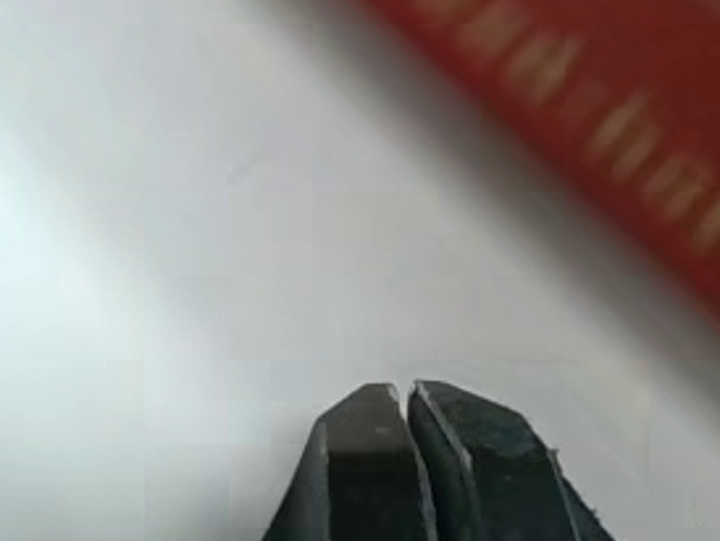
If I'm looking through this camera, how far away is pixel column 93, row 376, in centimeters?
10.5 cm

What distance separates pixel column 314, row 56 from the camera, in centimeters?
12.3 cm

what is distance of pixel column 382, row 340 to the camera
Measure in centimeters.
10.8 cm

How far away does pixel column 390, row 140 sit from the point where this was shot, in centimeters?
11.7 cm

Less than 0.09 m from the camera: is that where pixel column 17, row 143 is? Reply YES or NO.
NO

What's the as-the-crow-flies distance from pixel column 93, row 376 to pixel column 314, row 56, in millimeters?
46 mm

